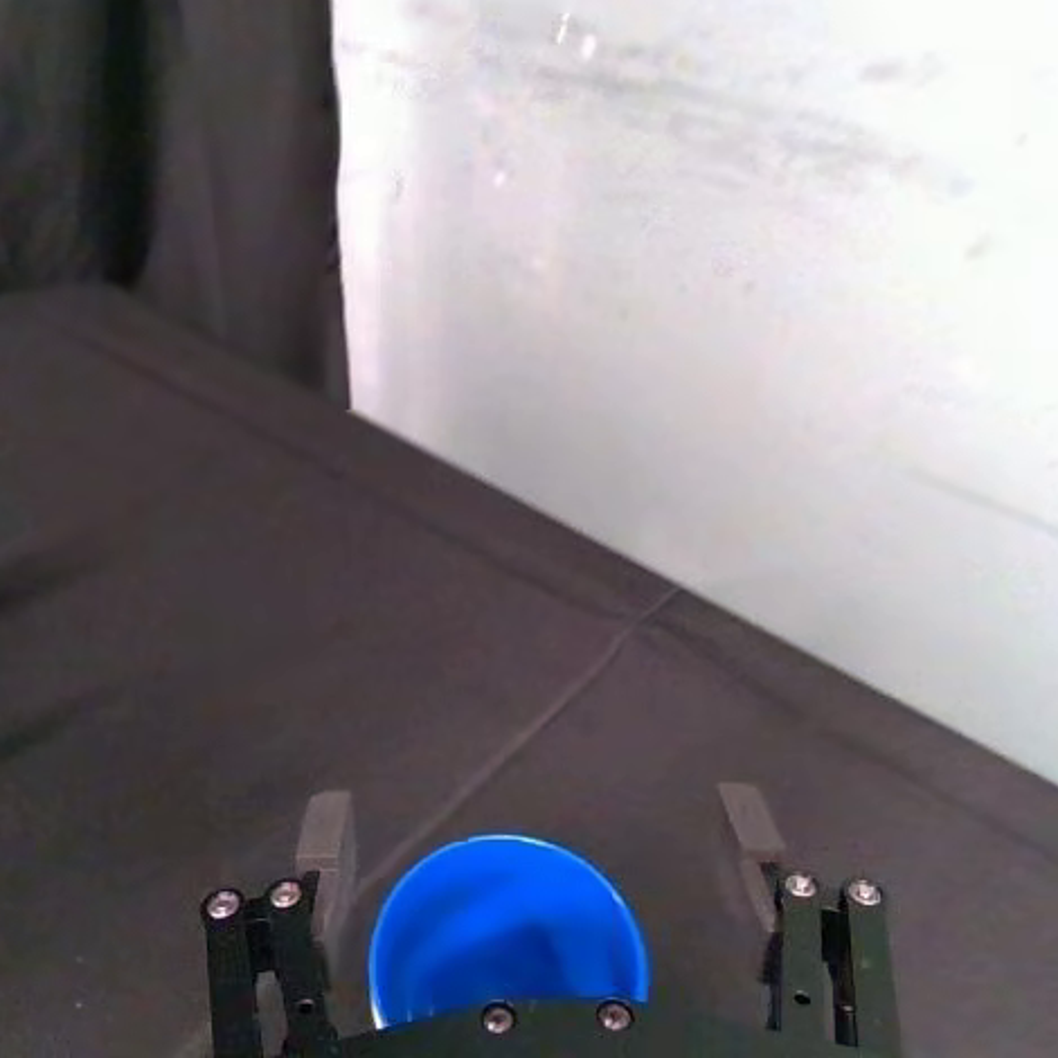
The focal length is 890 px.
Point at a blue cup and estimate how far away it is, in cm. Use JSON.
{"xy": [496, 917], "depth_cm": 24.1}
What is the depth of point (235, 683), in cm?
39.3
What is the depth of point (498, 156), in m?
0.74
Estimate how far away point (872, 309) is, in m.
0.58
